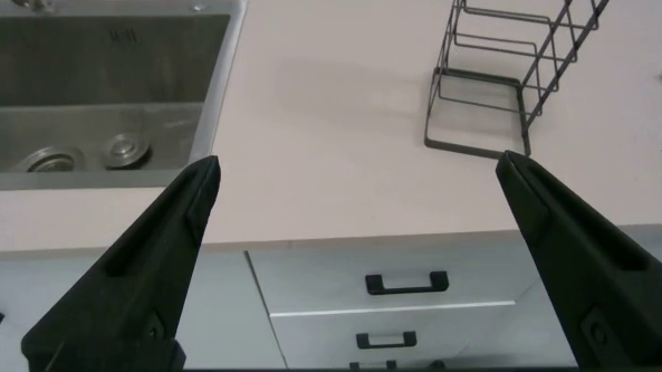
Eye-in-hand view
**Which sits further from the lens, the rack at (x=504, y=49) or the spot at (x=98, y=343)?
A) the rack at (x=504, y=49)
B) the spot at (x=98, y=343)**
A)

**If I'm looking through this camera, how far away is the spot at (x=318, y=335)?
A) 35.7 cm
B) 93.9 cm
C) 57.9 cm
D) 22.0 cm**
C)

**How much distance separates the camera from the spot at (x=286, y=232)?
A) 53.2 cm
B) 32.7 cm
C) 86.6 cm
D) 140.9 cm**
B)

**Estimate the distance between the camera and the spot at (x=73, y=187).
A) 16.6 cm
B) 35.7 cm
C) 24.3 cm
D) 11.3 cm**
B)

